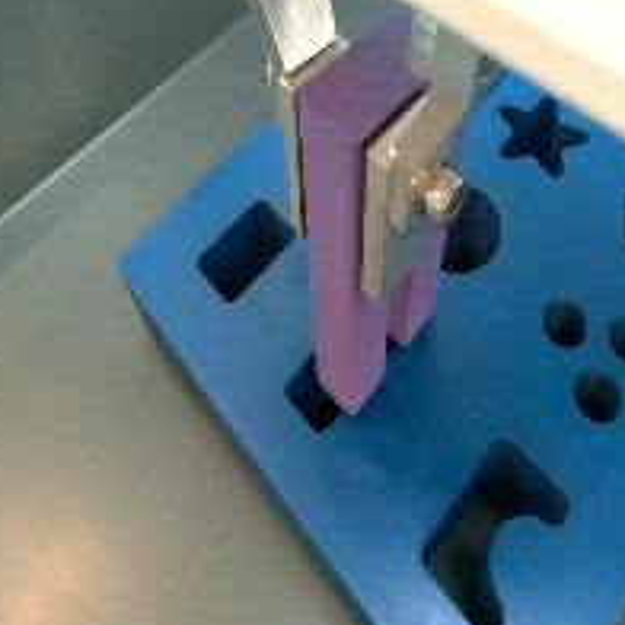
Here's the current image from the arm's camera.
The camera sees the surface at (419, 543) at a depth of 7 in.
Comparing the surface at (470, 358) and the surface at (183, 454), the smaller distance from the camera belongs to the surface at (470, 358).
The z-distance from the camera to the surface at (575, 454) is 7 in.
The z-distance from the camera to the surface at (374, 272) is 5 in.
